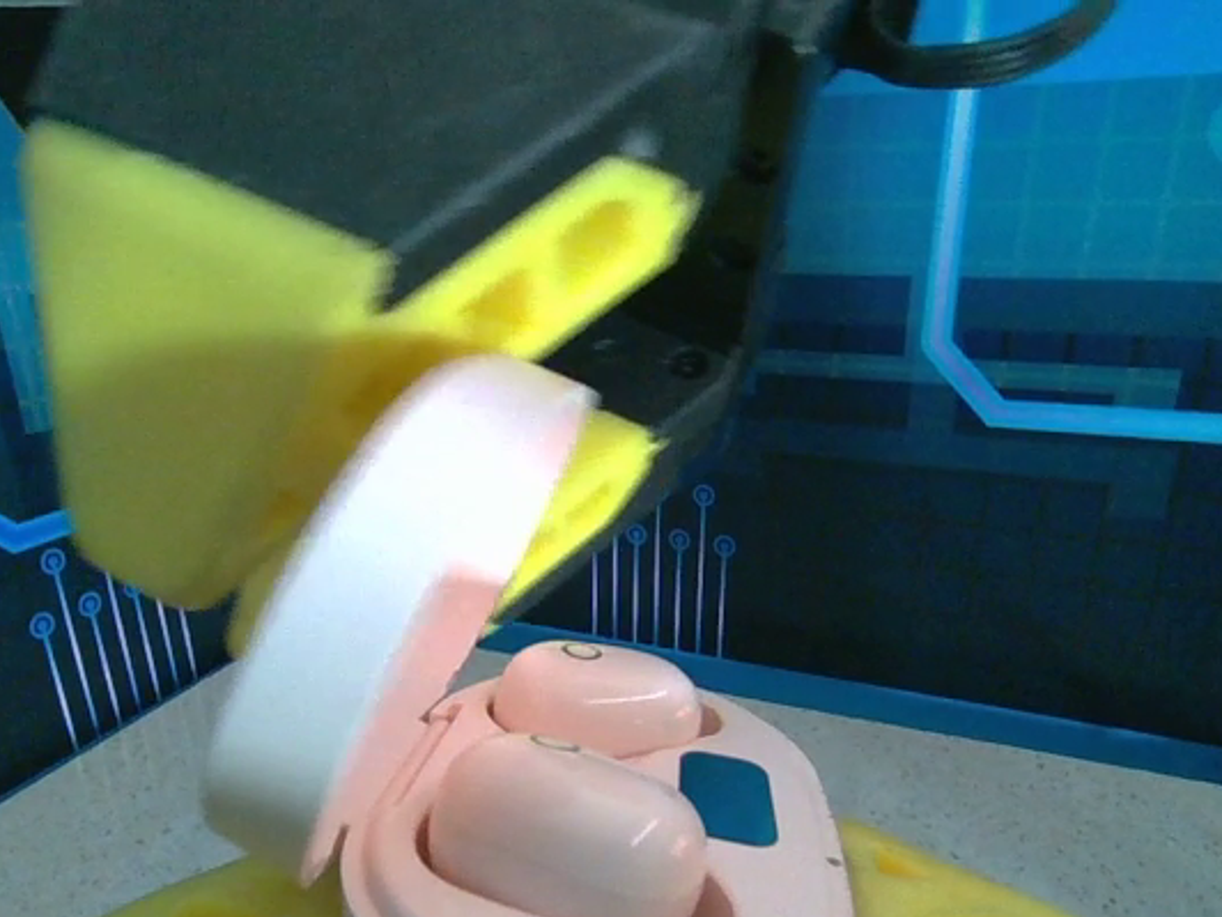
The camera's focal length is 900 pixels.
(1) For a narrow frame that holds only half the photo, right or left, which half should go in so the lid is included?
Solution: left
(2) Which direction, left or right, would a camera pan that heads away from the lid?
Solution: right
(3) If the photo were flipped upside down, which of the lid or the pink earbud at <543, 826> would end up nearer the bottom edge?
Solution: the lid
